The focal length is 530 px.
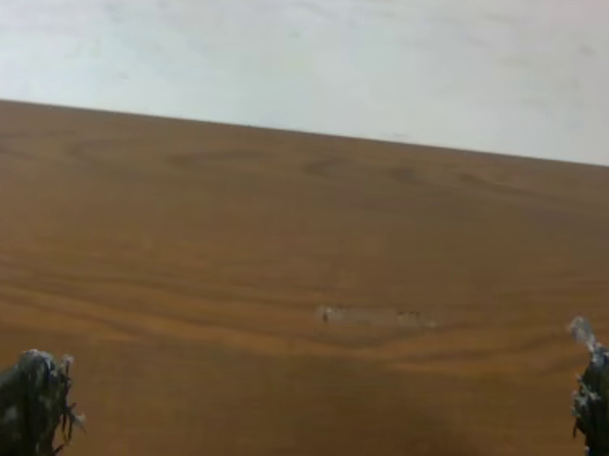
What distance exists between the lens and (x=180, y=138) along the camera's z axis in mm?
572

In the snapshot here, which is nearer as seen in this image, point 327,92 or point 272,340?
point 272,340

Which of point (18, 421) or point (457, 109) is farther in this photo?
point (457, 109)

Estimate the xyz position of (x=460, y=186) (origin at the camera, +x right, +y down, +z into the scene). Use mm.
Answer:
(162, -43, 543)

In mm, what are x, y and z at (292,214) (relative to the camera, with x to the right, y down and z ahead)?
(-10, -12, 463)

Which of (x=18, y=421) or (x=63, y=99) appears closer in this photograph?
(x=18, y=421)

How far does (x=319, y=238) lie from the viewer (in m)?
0.438

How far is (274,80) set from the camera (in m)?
0.586

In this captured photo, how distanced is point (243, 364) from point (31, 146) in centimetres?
35.3

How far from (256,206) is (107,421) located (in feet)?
0.776

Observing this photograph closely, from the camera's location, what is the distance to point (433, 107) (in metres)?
0.597

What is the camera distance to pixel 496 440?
289mm

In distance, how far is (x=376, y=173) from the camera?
0.548 meters

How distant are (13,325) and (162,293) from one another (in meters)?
0.091

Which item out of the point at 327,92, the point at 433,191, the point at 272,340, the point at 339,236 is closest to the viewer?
the point at 272,340

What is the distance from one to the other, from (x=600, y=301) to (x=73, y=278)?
0.391 meters

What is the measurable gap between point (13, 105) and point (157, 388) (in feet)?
1.505

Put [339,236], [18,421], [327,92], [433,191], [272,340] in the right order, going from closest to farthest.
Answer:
[18,421] → [272,340] → [339,236] → [433,191] → [327,92]

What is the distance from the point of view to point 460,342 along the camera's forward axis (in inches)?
13.82

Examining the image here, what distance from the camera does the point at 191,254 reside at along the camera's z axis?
0.401 meters

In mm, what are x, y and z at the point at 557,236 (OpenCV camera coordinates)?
(232, 8, 478)

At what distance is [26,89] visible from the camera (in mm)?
604

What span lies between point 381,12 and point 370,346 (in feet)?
1.206
